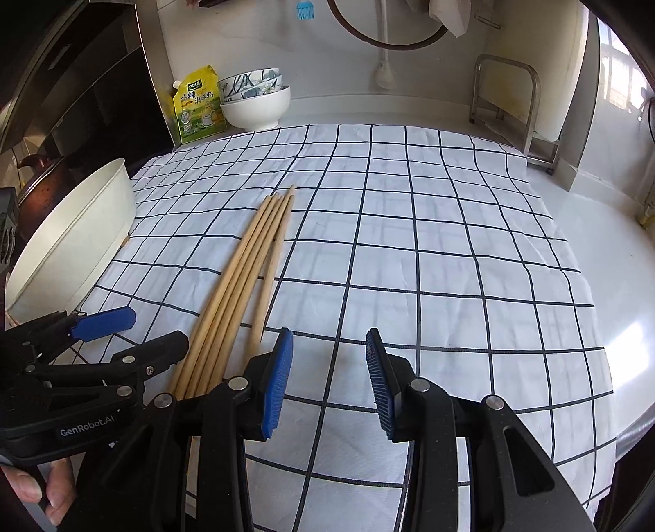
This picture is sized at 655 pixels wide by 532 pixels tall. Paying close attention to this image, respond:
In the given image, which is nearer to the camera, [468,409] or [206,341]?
[468,409]

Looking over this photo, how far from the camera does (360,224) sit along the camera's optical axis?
0.203 meters

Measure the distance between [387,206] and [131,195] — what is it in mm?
317

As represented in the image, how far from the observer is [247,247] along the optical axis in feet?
0.630

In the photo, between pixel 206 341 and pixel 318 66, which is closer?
pixel 206 341

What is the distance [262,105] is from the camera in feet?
1.117

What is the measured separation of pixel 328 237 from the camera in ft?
0.643

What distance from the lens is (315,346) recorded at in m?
0.142

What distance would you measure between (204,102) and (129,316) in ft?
1.683

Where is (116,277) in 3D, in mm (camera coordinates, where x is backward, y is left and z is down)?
(-198, 227, -2)

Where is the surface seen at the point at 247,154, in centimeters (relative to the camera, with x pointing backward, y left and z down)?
(-32.3, 12.0, -18.4)

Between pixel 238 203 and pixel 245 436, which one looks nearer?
pixel 245 436

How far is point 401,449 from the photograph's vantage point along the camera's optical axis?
0.099 m

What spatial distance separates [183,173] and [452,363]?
424mm

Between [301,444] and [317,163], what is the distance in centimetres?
28.2

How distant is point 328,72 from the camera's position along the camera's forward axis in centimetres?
38.1

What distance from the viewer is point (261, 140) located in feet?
1.101

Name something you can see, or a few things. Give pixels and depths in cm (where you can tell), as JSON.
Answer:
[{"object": "dark pot", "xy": [41, 184]}, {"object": "chopsticks", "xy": [245, 266], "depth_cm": 17.9}, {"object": "basin", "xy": [73, 237]}]
